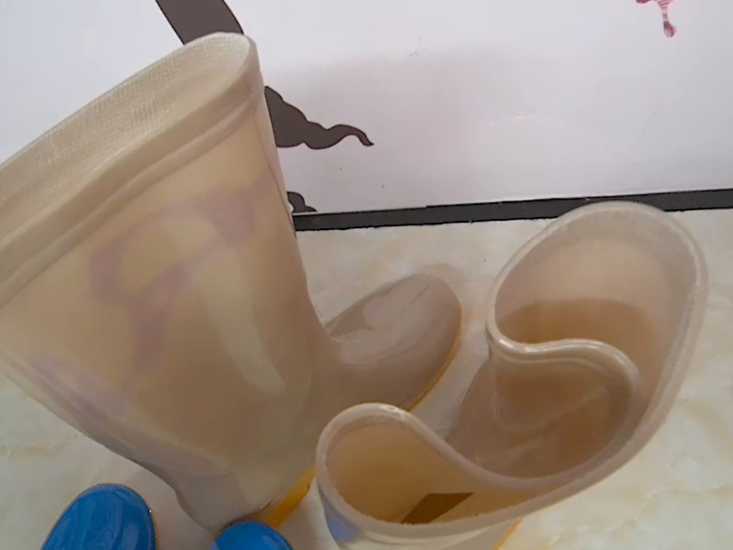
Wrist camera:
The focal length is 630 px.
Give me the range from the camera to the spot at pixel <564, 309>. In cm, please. roughly 19.3 cm
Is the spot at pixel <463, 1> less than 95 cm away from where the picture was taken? yes
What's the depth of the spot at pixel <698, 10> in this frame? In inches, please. roughly 19.6 in
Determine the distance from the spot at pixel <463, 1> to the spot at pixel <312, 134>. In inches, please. roughly 6.3 in
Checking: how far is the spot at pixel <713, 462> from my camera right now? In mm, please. roughly 413 mm
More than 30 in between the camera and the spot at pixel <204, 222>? no
